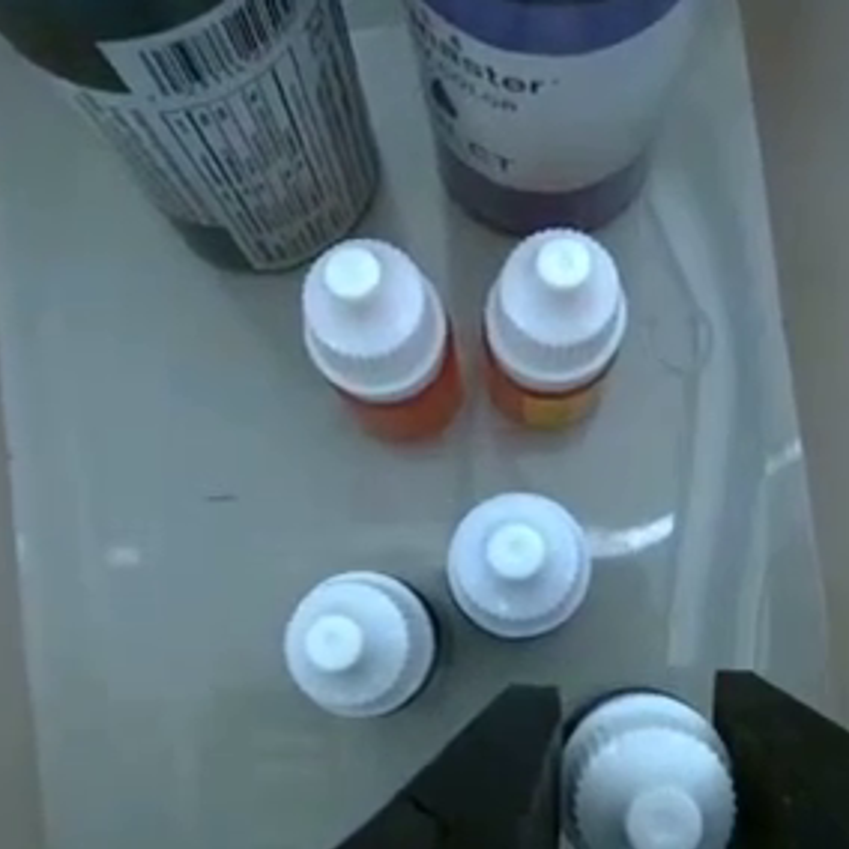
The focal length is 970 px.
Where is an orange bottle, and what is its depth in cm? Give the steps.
Pixel: (381, 348)
Opposite edges: (332, 381), (438, 299)
Apparent span = √((438 − 332)² + (381 − 299)²) = 134 px
True span ≈ 1.7 cm
Depth = focal length × true span ÷ apparent span = 970 × 1.7 ÷ 134 = 12.3 cm
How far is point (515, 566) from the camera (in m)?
0.119
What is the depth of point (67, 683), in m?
0.149
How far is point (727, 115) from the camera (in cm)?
15.8
